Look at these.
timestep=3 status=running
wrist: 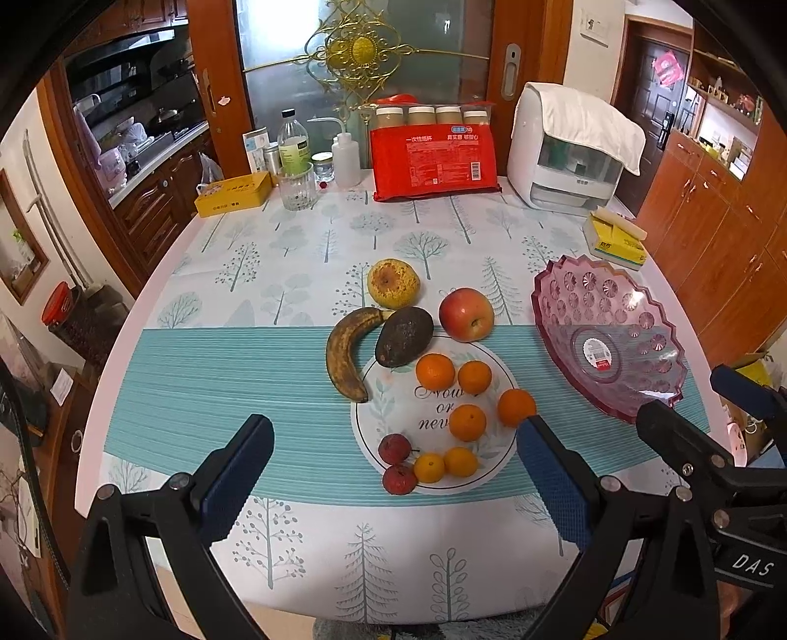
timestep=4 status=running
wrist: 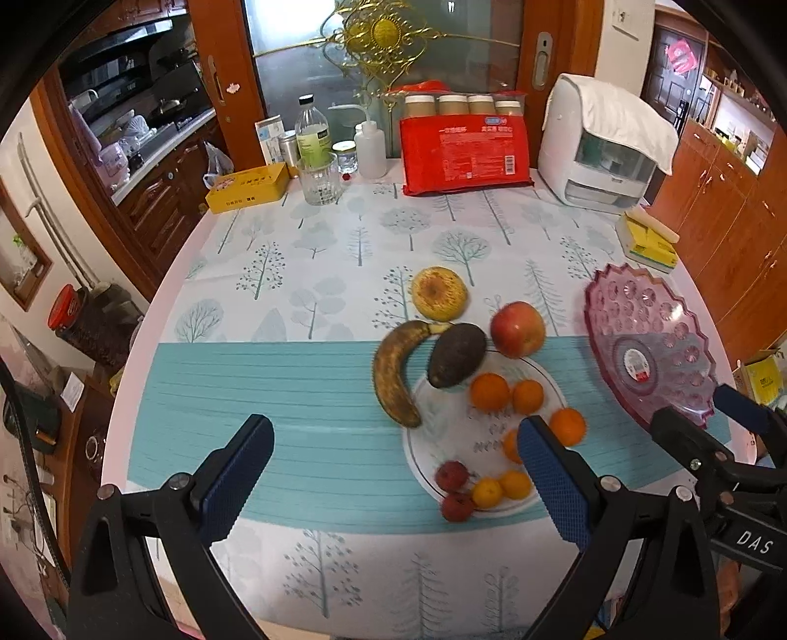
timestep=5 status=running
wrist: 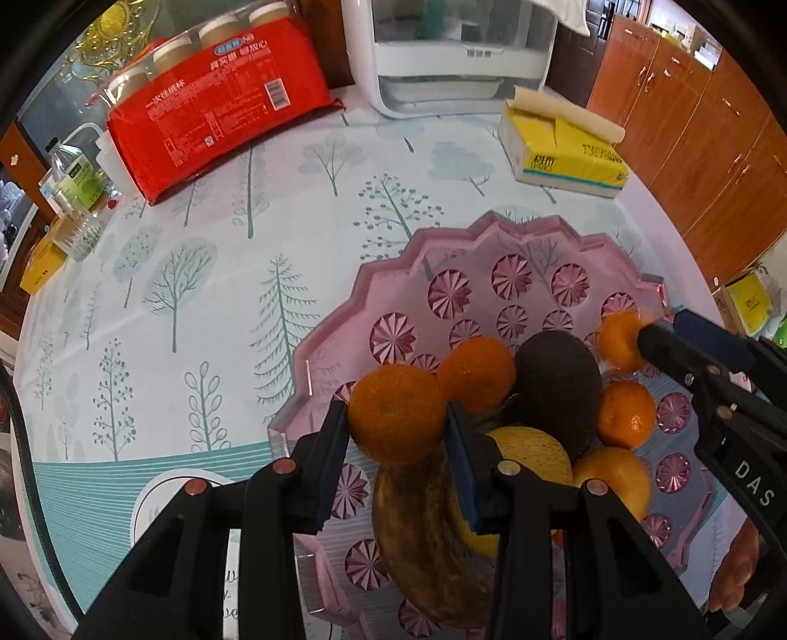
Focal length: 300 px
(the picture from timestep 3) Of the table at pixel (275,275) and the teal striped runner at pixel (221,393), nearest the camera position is the teal striped runner.
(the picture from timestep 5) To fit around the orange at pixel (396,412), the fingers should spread 36 mm.
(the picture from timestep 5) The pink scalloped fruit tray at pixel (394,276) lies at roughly 155 mm from the camera.
